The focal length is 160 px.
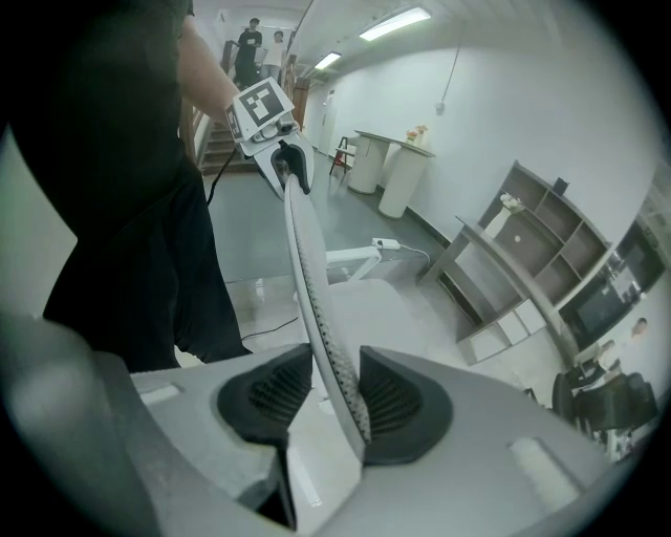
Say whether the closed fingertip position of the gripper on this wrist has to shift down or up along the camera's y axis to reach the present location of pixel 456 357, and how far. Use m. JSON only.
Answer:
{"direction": "down", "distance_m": 0.642}

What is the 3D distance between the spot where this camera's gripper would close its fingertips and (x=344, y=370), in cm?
2.3

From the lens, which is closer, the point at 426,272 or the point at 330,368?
the point at 330,368

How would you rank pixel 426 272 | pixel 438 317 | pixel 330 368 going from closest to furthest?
pixel 330 368 < pixel 438 317 < pixel 426 272

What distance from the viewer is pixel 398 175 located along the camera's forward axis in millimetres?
1371

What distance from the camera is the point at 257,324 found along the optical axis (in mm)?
903

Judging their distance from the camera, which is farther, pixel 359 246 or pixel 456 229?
pixel 456 229

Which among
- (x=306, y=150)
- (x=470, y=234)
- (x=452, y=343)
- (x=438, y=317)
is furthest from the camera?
(x=438, y=317)

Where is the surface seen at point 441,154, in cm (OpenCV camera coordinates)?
(110.2, -119.9, 126.5)

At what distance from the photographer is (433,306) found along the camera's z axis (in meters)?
1.285

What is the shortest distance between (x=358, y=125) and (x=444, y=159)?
2005 mm

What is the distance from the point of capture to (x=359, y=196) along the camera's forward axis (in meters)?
1.910

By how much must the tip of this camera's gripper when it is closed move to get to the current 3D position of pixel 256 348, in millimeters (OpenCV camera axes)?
(-469, 420, 711)

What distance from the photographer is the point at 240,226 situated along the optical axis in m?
1.067

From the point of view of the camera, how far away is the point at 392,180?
1.447 meters

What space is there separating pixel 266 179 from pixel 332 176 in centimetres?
247.2

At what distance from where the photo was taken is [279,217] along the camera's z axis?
4.029 ft

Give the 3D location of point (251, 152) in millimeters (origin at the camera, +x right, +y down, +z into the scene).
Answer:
(-136, -184, 199)

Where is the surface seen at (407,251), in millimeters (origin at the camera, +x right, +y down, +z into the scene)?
(595, -149, 1267)

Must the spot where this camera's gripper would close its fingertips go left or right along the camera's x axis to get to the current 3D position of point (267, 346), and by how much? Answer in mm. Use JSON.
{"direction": "left", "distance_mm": 403}

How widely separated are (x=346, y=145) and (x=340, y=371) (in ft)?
9.772

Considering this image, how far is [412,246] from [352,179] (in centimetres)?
130.2

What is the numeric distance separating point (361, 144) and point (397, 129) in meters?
0.618

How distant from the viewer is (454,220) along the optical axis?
1.337 meters

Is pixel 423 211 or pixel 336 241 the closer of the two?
pixel 336 241

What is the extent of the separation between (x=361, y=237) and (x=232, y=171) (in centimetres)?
212.7

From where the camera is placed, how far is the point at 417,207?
170.4cm
